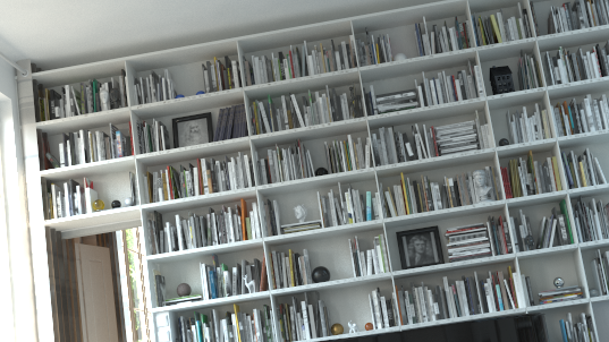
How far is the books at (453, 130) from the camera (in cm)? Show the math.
Opposite edges: (437, 131), (472, 127)
Actual size ≈ 25.5 cm
Size in the image = sqrt((472 - 437)^2 + (131 - 127)^2) = 35 px
Focal length ≈ 1010 px
Depth = focal length * actual size / size in the image = 1010 * 25.5 / 35 = 735.9 cm
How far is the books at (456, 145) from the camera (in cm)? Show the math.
Opposite edges: (439, 148), (479, 144)
Actual size ≈ 28.2 cm
Size in the image = sqrt((479 - 439)^2 + (148 - 144)^2) = 40 px
Depth = focal length * actual size / size in the image = 1010 * 28.2 / 40 = 712.0 cm
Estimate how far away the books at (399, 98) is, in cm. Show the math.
Opposite edges: (374, 104), (418, 98)
Actual size ≈ 32.5 cm
Size in the image = sqrt((418 - 374)^2 + (104 - 98)^2) = 44 px
Depth = focal length * actual size / size in the image = 1010 * 32.5 / 44 = 746.0 cm
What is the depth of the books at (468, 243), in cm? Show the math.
Opposite edges: (446, 244), (489, 242)
Actual size ≈ 29.9 cm
Size in the image = sqrt((489 - 446)^2 + (244 - 242)^2) = 43 px
Depth = focal length * actual size / size in the image = 1010 * 29.9 / 43 = 702.3 cm
